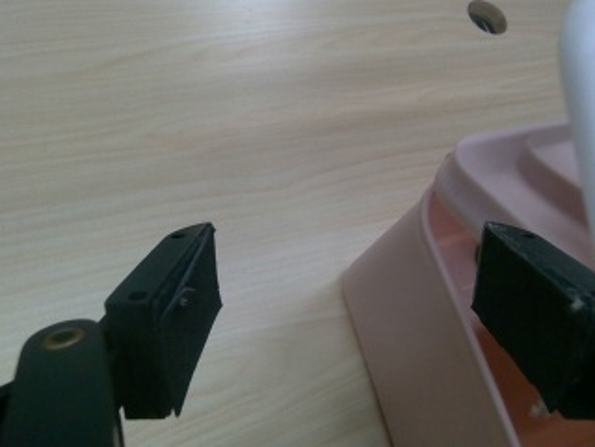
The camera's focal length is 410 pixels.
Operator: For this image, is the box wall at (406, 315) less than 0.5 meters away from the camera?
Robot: Yes.
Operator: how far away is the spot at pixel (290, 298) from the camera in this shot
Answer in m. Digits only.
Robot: 0.271
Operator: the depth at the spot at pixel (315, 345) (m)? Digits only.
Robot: 0.263
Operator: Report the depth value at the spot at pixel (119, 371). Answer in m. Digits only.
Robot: 0.069
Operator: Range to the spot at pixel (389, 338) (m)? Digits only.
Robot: 0.228
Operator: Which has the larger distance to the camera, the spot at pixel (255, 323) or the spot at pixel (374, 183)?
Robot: spot at pixel (374, 183)
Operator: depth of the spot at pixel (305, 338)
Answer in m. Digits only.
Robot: 0.264
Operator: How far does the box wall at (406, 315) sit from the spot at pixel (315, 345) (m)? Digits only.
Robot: 0.079
